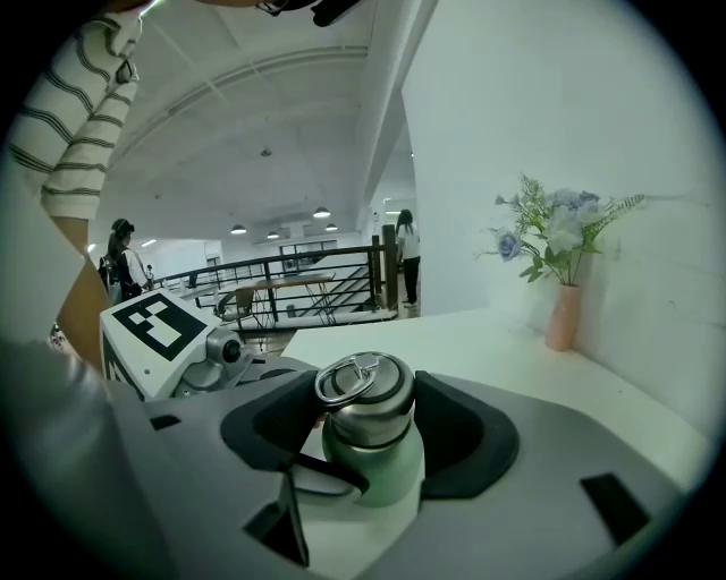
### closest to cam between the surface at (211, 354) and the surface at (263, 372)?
The surface at (211, 354)

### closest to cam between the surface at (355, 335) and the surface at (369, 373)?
The surface at (369, 373)

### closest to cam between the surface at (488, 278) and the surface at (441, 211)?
The surface at (488, 278)

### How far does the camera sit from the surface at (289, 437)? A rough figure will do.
6 centimetres

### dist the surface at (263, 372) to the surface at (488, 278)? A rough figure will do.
61 centimetres

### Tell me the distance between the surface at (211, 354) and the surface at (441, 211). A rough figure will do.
87 centimetres

